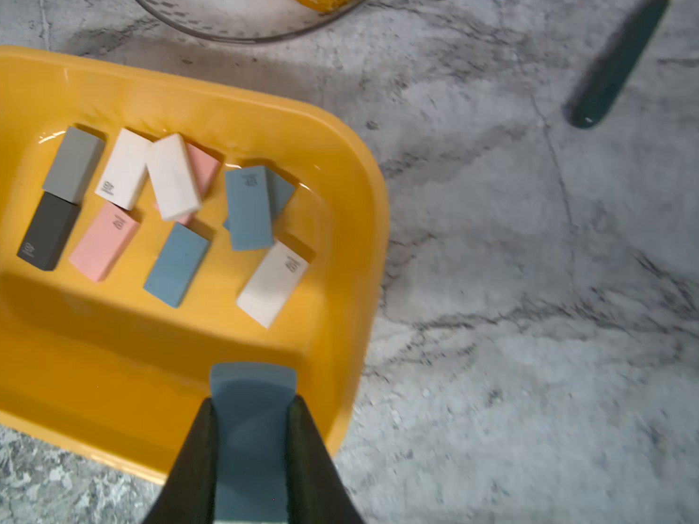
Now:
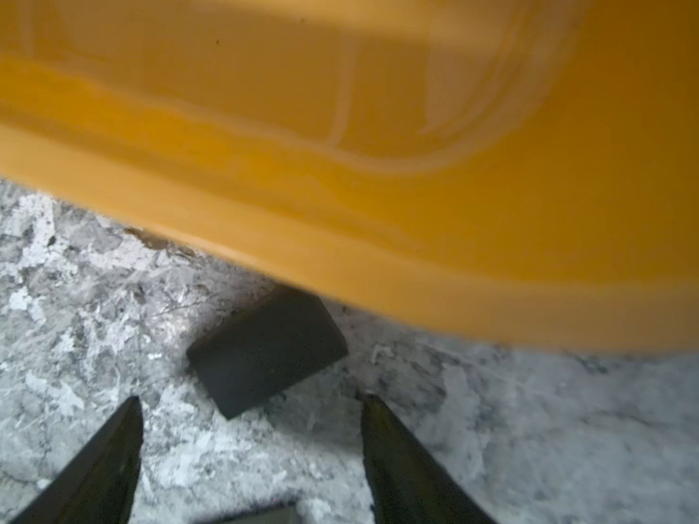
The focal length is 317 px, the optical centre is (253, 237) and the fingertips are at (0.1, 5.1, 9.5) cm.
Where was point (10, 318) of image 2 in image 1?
[48, 487]
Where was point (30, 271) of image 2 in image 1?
[65, 455]
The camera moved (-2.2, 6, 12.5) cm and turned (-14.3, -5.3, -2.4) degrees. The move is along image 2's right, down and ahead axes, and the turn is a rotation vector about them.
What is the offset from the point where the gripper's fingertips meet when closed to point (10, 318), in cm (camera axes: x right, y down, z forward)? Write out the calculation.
Match in image 1: (48, 487)
Lens distortion: small
Corrected for the turn = (48, 487) rotated by (14.3, 5.3, 2.4) degrees = (104, 363)
Shift in x = 104 - 10 = 94 px
Pixels from centre = 104 - 253 = -149 px
Depth = (focal length * move right - pixels from centre * move ahead) / shift = (317 * (-2.2) - (-149) * 12.5) / 94 = (-697.4 - (-1862.5)) / 94 = 1165.1 / 94 = 12.4 cm
Right of the camera = (x - centre x) * depth / focal length = (10 - 253) * 12.4 / 317 = -9.5 cm
Down from the camera = (y - centre y) * depth / focal length = (318 - 237) * 12.4 / 317 = 3.2 cm
From the fingertips = (right, down, depth) - fingertips = (-9.5, 3.2, 12.4) - (0.1, 5.1, 9.5) = (-9.6, -1.9, 2.9) cm
Would the fingertips close on that exact spot? no
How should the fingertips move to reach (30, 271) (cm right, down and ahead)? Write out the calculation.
Match in image 1: (65, 455)
Lens distortion: small
Corrected for the turn = (65, 455) rotated by (14.3, 5.3, 2.4) degrees = (116, 341)
Shift in x = 116 - 30 = 86 px
Pixels from centre = 116 - 253 = -137 px
Depth = (focal length * move right - pixels from centre * move ahead) / shift = (317 * (-2.2) - (-137) * 12.5) / 86 = (-697.4 - (-1712.5)) / 86 = 1015.1 / 86 = 11.8 cm
Right of the camera = (x - centre x) * depth / focal length = (30 - 253) * 11.8 / 317 = -8.3 cm
Down from the camera = (y - centre y) * depth / focal length = (271 - 237) * 11.8 / 317 = 1.3 cm
From the fingertips = (right, down, depth) - fingertips = (-8.3, 1.3, 11.8) - (0.1, 5.1, 9.5) = (-8.4, -3.8, 2.3) cm
Would the fingertips close on that exact spot? no
